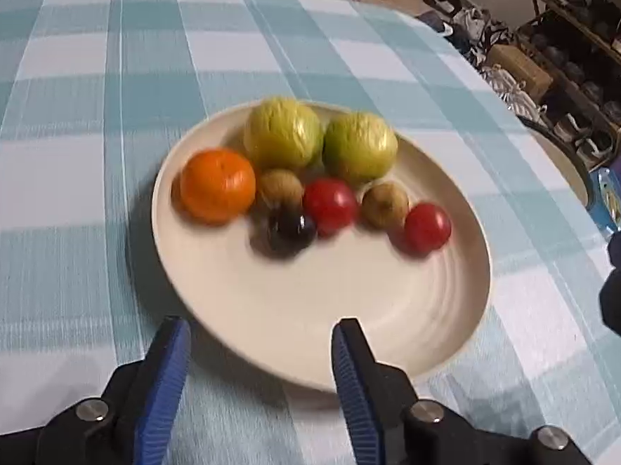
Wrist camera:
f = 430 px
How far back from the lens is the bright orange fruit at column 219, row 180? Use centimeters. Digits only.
22.0
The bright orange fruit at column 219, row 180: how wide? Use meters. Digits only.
0.040
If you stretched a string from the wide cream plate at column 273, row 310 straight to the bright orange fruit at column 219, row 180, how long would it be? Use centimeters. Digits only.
7.1
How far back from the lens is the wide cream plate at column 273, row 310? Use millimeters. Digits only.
213
